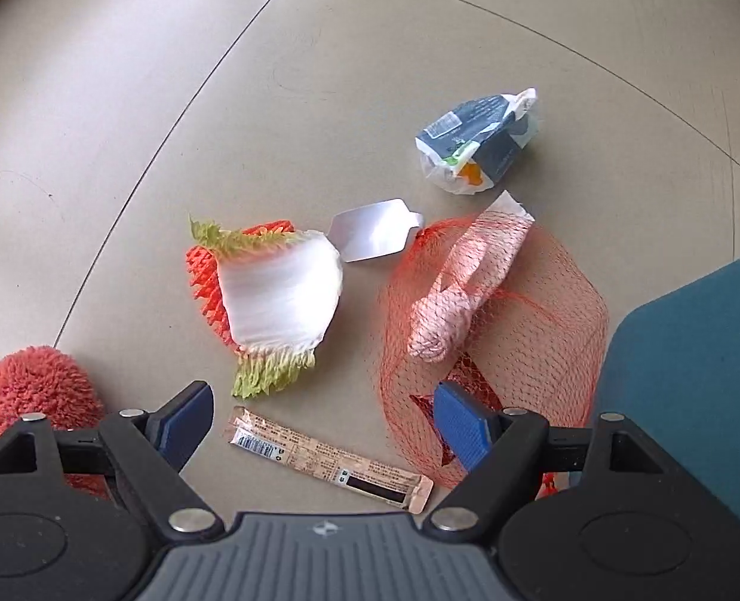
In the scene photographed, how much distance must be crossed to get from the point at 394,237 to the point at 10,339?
348 mm

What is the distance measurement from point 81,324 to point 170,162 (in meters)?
0.161

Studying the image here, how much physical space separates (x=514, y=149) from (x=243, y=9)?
12.41 inches

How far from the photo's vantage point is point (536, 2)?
0.430 meters

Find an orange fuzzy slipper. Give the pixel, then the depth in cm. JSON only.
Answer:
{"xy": [29, 392], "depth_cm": 23.8}

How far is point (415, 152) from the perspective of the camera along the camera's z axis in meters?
0.369

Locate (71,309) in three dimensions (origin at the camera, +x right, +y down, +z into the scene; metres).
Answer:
(-0.250, 0.010, 0.314)

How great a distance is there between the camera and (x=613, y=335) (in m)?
0.355

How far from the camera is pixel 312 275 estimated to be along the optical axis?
300 mm

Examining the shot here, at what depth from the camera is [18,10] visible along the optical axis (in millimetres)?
363

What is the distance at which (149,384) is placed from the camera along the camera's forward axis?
12.23 inches

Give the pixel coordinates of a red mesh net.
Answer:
[496, 337]

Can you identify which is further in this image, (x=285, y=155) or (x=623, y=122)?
(x=623, y=122)

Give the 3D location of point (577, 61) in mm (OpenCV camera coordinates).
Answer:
(246, -267, 416)

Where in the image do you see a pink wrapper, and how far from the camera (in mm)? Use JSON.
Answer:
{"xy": [466, 290], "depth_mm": 323}

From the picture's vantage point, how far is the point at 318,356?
328mm

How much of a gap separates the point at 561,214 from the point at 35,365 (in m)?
0.449

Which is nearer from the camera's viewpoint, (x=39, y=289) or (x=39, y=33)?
(x=39, y=289)

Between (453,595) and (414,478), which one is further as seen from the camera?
(414,478)

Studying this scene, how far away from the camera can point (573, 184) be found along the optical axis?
38.1cm

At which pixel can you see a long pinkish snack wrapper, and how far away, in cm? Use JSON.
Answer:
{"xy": [328, 457], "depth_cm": 31.1}
